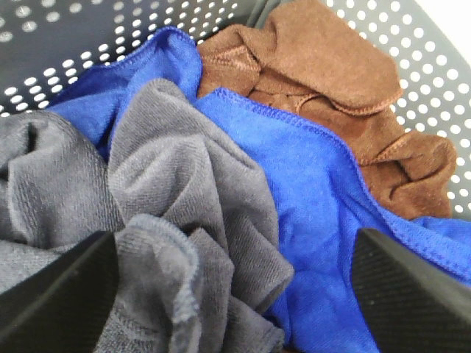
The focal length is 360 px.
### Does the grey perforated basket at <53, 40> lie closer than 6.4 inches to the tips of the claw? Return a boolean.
True

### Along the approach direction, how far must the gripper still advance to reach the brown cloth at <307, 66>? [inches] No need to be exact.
It's 5 inches.

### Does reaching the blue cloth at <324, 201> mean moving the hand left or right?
Right, no doubt.

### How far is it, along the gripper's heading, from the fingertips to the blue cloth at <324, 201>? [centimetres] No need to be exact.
Looks like 11 centimetres.

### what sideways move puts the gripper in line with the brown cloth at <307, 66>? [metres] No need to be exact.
Close to 0.05 metres to the right.

